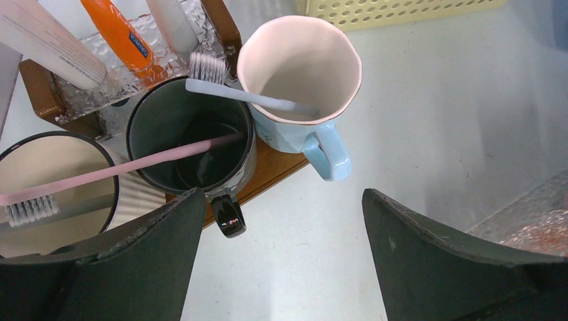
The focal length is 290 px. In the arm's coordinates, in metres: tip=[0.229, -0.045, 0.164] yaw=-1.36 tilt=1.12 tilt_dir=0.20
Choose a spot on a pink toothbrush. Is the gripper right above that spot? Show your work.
Pink toothbrush: pixel (30, 204)
Where the gripper would land: (281, 216)
Offset right in the image ≈ -0.129 m
Offset up in the image ≈ -0.003 m
Image right, in the arm's axes = (cos(yaw), sin(yaw)) = (cos(-1.36), sin(-1.36)) = (0.209, -0.978)
Image up, in the arm's axes = (-sin(yaw), cos(yaw)) = (0.978, 0.209)
Move = offset right * image right + offset up * image up = -0.129 * (0.209, -0.978) + (-0.003) * (0.978, 0.209) = (-0.030, 0.126) m
Target = tip + move = (0.229, -0.045) + (-0.030, 0.126) = (0.199, 0.081) m
Length of the move = sqrt((-0.030)^2 + 0.126^2) = 0.130 m
Lined up (within 0.02 m)? 0.130 >= 0.02, so no
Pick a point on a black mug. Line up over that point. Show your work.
Black mug: pixel (180, 117)
Where the gripper would land: (281, 216)
Offset right in the image ≈ -0.091 m
Offset up in the image ≈ 0.083 m
Image right, in the arm's axes = (cos(yaw), sin(yaw)) = (cos(-1.36), sin(-1.36)) = (0.209, -0.978)
Image up, in the arm's axes = (-sin(yaw), cos(yaw)) = (0.978, 0.209)
Move = offset right * image right + offset up * image up = -0.091 * (0.209, -0.978) + 0.083 * (0.978, 0.209) = (0.062, 0.106) m
Target = tip + move = (0.229, -0.045) + (0.062, 0.106) = (0.291, 0.061) m
Length of the move = sqrt(0.062^2 + 0.106^2) = 0.123 m
Already lined up (within 0.02 m)? 0.123 >= 0.02, so no
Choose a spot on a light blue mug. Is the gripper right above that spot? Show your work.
Light blue mug: pixel (299, 66)
Where the gripper would land: (281, 216)
Offset right in the image ≈ 0.014 m
Offset up in the image ≈ 0.118 m
Image right, in the arm's axes = (cos(yaw), sin(yaw)) = (cos(-1.36), sin(-1.36)) = (0.209, -0.978)
Image up, in the arm's axes = (-sin(yaw), cos(yaw)) = (0.978, 0.209)
Move = offset right * image right + offset up * image up = 0.014 * (0.209, -0.978) + 0.118 * (0.978, 0.209) = (0.118, 0.011) m
Target = tip + move = (0.229, -0.045) + (0.118, 0.011) = (0.347, -0.034) m
Length of the move = sqrt(0.118^2 + 0.011^2) = 0.119 m
Lined up (within 0.02 m)? 0.119 >= 0.02, so no
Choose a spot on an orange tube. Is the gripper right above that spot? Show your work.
Orange tube: pixel (130, 48)
Where the gripper would land: (281, 216)
Offset right in the image ≈ -0.128 m
Offset up in the image ≈ 0.135 m
Image right, in the arm's axes = (cos(yaw), sin(yaw)) = (cos(-1.36), sin(-1.36)) = (0.209, -0.978)
Image up, in the arm's axes = (-sin(yaw), cos(yaw)) = (0.978, 0.209)
Move = offset right * image right + offset up * image up = -0.128 * (0.209, -0.978) + 0.135 * (0.978, 0.209) = (0.105, 0.153) m
Target = tip + move = (0.229, -0.045) + (0.105, 0.153) = (0.334, 0.108) m
Length of the move = sqrt(0.105^2 + 0.153^2) = 0.186 m
Lined up (within 0.02 m)? 0.186 >= 0.02, so no
